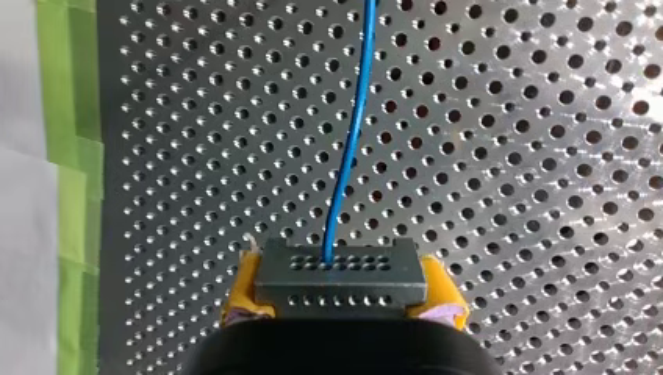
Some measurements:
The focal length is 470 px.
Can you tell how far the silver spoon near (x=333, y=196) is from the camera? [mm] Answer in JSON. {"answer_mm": null}
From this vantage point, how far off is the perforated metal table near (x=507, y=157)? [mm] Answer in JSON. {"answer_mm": 292}
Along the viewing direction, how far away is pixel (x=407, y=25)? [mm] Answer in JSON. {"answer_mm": 284}
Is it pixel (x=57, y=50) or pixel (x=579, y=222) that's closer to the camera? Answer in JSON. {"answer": "pixel (x=579, y=222)"}
